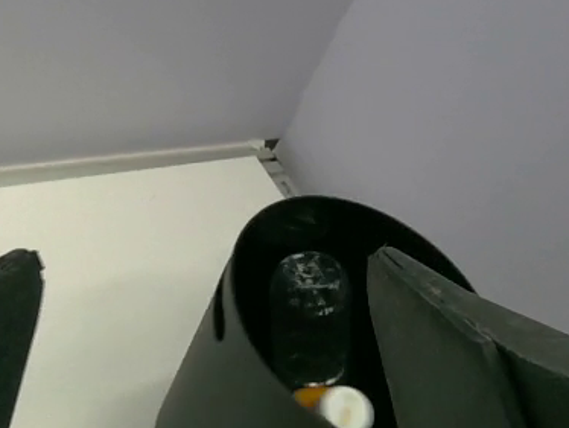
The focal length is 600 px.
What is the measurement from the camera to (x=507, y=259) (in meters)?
0.652

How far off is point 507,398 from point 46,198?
0.670 meters

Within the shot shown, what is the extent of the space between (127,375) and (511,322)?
52.7 cm

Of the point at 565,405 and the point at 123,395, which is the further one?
the point at 123,395

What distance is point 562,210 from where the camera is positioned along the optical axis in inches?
23.66

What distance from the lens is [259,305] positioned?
0.474m

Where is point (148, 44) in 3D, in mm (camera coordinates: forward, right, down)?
(655, -154, -191)

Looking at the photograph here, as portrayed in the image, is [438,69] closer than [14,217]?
No

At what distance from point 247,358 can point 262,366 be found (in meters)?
0.014

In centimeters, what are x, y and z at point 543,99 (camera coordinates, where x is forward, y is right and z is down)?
(60.0, 25.1, -11.2)

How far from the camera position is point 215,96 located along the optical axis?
78.1cm

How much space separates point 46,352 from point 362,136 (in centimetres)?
46.9

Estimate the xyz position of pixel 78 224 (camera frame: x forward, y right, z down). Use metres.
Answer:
(0.669, -0.238, 0.012)

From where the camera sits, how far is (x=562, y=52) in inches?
22.83

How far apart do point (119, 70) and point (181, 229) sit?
20.5cm

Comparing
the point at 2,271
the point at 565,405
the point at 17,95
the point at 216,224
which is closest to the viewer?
the point at 565,405

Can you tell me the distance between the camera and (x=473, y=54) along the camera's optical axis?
2.139 feet

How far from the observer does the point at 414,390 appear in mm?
119

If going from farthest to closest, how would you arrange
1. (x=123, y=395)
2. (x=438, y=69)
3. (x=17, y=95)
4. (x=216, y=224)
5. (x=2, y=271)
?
(x=216, y=224) → (x=438, y=69) → (x=17, y=95) → (x=123, y=395) → (x=2, y=271)

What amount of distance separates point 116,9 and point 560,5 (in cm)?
43.3

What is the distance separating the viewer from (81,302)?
23.82 inches

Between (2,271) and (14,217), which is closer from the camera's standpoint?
(2,271)

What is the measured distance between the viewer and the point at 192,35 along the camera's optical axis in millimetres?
679
